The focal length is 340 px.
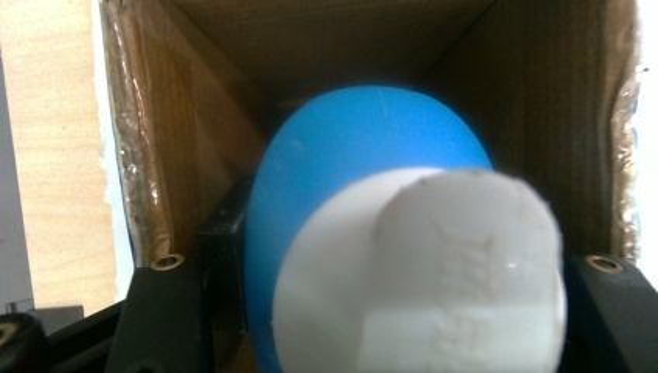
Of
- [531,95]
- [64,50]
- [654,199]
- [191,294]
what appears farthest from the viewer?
[64,50]

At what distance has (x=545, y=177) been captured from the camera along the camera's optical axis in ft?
0.30

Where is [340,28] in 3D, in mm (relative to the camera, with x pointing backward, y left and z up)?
(-116, -4, 55)

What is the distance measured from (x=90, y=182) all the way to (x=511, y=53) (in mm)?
286

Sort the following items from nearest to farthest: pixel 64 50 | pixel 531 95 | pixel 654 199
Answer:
pixel 531 95
pixel 654 199
pixel 64 50

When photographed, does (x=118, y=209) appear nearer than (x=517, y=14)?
No

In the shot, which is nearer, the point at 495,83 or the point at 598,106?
the point at 598,106

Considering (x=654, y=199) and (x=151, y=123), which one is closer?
(x=151, y=123)

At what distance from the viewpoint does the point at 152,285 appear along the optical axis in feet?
0.21

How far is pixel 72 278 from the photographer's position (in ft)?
0.86

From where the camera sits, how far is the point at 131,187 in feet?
0.24

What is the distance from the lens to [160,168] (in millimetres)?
76

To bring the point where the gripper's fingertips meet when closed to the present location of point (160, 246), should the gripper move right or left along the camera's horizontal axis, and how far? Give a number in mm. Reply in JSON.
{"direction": "left", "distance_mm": 44}

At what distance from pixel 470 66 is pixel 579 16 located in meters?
0.05

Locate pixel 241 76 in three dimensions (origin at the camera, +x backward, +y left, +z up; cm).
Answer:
(-14.0, 3.7, 4.6)

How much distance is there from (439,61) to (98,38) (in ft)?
0.80

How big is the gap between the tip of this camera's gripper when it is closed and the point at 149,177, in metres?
0.06

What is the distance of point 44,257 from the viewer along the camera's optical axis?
0.27 metres

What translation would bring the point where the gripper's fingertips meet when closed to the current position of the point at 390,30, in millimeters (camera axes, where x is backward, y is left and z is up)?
(-9, -13, 65)

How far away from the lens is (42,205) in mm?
262

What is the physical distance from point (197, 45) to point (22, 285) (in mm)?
293

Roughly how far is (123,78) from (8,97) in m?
0.29

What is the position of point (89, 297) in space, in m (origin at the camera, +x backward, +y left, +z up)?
(-0.263, 0.189, -0.087)

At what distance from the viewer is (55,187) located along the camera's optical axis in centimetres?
26.0

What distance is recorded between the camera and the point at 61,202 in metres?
0.26

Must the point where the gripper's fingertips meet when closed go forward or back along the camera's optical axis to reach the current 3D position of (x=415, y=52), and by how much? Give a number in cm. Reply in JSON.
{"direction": "forward", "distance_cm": 3.2}

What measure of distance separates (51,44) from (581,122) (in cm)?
33.2
